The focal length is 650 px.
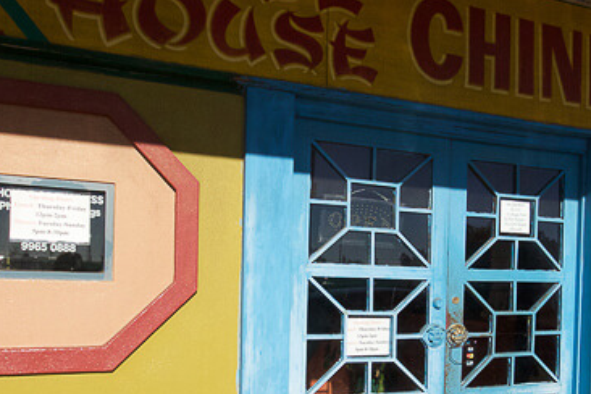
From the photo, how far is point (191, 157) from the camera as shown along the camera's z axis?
3.36 metres

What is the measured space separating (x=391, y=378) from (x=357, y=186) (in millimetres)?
1141

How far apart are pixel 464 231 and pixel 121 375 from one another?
2.12 m

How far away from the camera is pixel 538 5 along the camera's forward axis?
13.5 ft

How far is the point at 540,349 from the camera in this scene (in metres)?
4.04

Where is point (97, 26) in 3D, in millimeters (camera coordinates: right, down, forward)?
(-882, -758, 3247)

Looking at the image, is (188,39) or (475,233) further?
(475,233)

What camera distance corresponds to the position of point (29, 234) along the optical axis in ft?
10.2

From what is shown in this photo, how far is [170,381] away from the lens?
3194mm

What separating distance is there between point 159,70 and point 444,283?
1.97 metres

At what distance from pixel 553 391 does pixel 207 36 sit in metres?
3.02

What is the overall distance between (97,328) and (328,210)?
1.35 metres

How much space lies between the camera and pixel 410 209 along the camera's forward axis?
12.5ft

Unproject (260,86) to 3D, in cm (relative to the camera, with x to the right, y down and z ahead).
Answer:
(-16, -55, 348)

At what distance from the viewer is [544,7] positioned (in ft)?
13.5

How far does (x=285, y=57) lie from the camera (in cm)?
351

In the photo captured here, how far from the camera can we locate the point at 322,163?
146 inches

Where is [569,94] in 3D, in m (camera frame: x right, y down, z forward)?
(1.76, -0.66, 4.10)

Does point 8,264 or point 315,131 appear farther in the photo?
point 315,131

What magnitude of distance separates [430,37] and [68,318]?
2.45 metres

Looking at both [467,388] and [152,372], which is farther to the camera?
[467,388]
